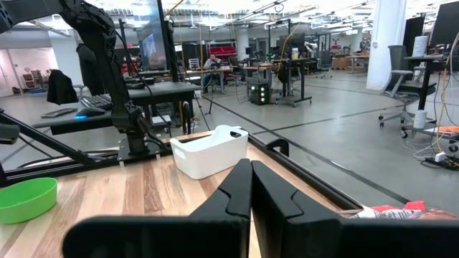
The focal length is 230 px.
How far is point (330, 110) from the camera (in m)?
4.38
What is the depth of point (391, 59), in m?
3.29
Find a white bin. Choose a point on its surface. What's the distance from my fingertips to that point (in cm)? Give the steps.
Where the fingertips would meet: pixel (252, 170), depth ≈ 10.9 cm
White bin: pixel (210, 150), depth ≈ 57.7 cm
Forward = object depth - fingertip depth = 57.7 - 10.9 = 46.8 cm
Right of the fingertips ≈ -5.9 cm
Down from the fingertips ≈ 2.9 cm
Distance = √(forward² + right² + down²) = √(46.8² + (-5.9)² + 2.9²) = 47.3 cm
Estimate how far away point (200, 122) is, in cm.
414.8
